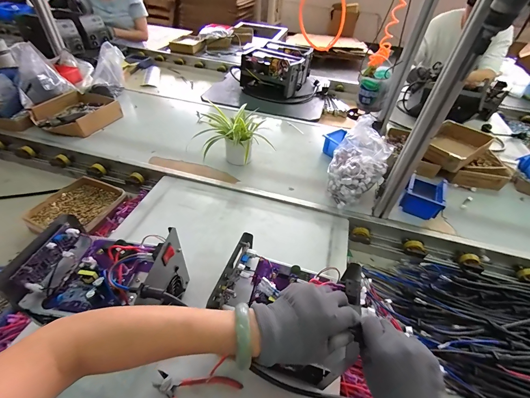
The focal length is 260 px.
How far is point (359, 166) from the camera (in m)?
0.705
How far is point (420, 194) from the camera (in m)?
0.751
